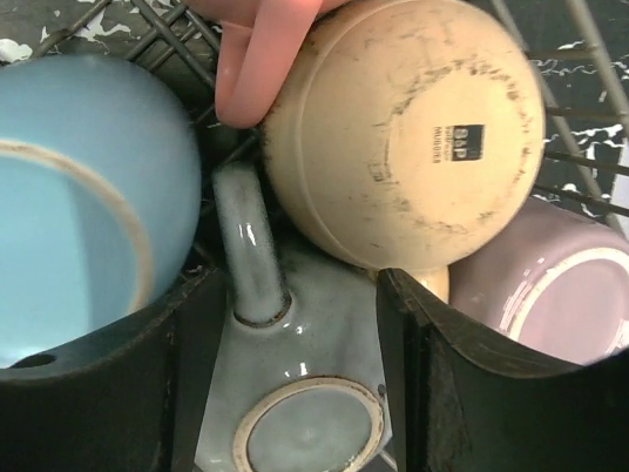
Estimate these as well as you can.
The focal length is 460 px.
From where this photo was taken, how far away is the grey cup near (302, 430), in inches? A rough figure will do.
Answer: Approx. 6 in.
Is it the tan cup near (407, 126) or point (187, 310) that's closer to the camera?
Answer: Point (187, 310).
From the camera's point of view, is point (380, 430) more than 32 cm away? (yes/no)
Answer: No.
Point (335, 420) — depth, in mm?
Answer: Approx. 158 mm.
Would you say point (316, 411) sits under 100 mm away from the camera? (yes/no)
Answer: No.
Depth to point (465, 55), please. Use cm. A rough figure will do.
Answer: Approx. 13 cm.
